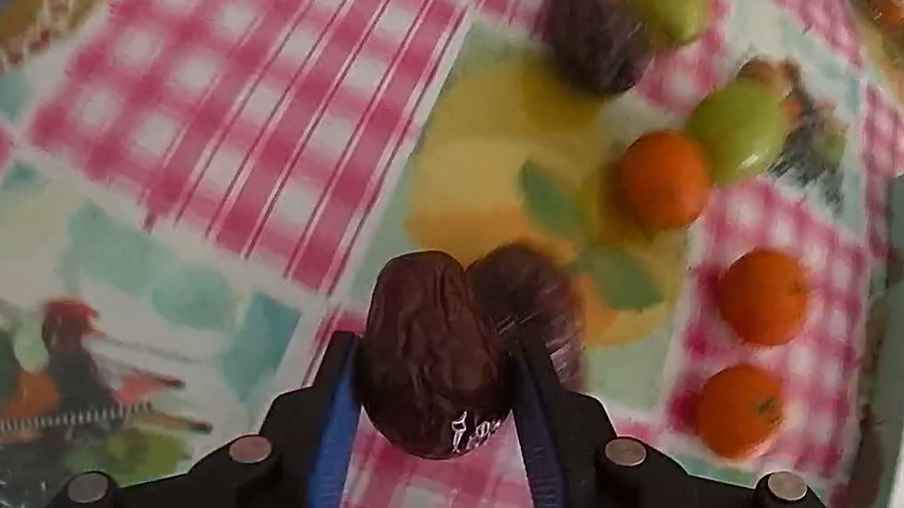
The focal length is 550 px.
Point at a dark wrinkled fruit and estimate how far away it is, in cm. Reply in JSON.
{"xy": [432, 365], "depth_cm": 10.3}
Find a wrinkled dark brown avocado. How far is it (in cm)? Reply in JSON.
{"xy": [527, 297], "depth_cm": 14.4}
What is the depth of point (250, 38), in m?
0.181
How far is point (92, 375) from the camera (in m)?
0.134
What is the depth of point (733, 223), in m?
0.208
